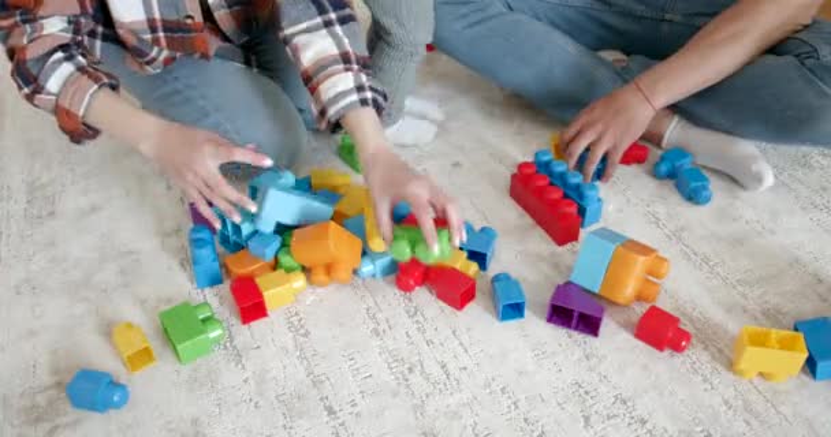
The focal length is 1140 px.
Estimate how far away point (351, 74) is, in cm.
120.8
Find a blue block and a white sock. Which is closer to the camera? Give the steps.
Blue block: pixel (290, 209), depth: about 122.9 cm
White sock: pixel (722, 153), depth: about 135.8 cm
Depths: 122.9 < 135.8
Closer to the camera: blue block
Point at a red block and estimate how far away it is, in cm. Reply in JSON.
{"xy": [546, 204], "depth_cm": 127.1}
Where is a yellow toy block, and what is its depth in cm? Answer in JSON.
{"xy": [768, 354], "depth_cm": 109.3}
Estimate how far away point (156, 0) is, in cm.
124.8
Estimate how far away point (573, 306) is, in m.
1.151
